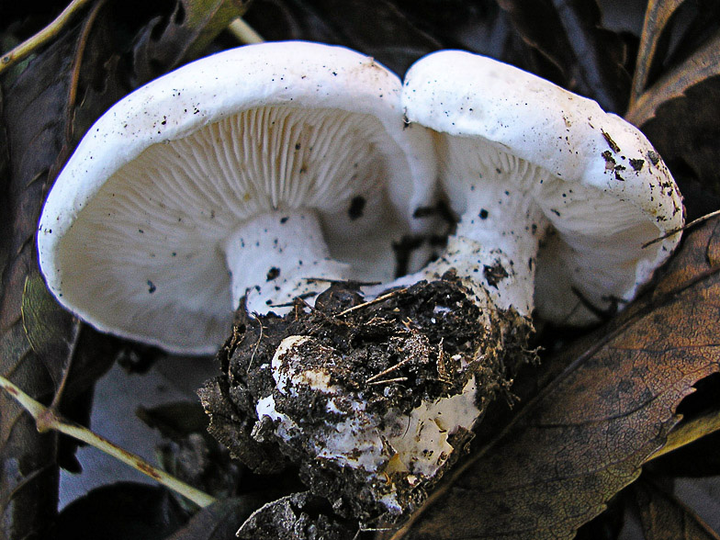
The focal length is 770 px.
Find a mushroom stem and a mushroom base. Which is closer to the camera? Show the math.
Mushroom stem: pixel (496, 247), depth ≈ 15.2 cm
Mushroom base: pixel (365, 389), depth ≈ 12.6 cm
Depths: 12.6 < 15.2
Closer: mushroom base
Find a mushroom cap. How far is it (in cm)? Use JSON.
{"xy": [214, 187], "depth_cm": 14.7}
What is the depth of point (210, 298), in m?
0.180
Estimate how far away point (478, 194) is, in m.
0.154
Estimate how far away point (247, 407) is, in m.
0.137
